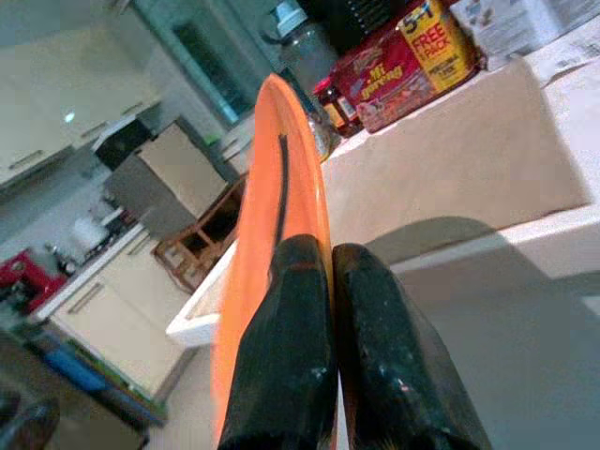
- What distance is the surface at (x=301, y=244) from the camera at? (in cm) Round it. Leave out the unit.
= 9
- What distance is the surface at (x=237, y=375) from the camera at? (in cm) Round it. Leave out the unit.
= 6
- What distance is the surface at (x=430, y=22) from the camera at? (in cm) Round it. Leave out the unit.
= 50
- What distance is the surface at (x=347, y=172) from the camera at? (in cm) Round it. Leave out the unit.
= 54
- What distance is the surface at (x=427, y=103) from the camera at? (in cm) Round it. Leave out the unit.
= 56
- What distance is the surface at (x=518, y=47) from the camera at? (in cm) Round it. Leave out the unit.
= 46
